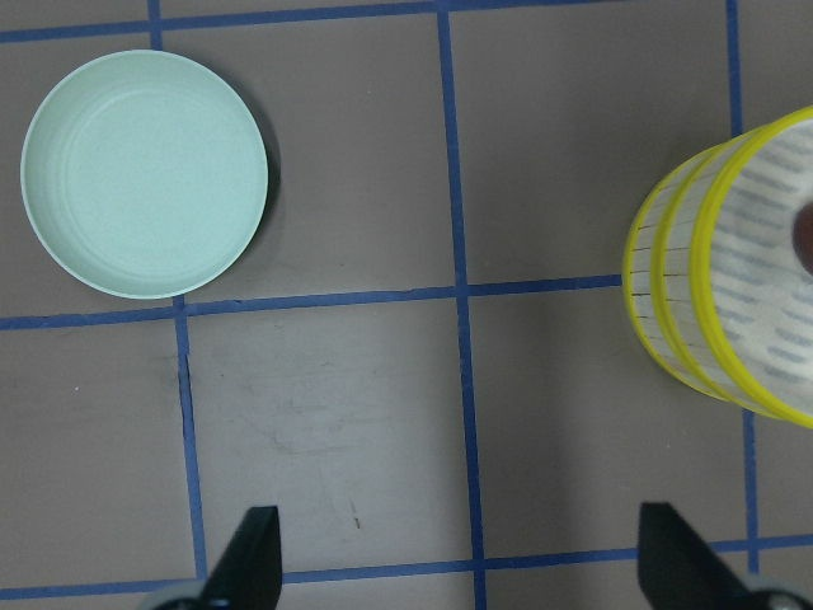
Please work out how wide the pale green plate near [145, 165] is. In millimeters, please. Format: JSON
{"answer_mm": 197}
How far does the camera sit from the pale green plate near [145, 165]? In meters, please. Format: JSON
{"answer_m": 0.493}
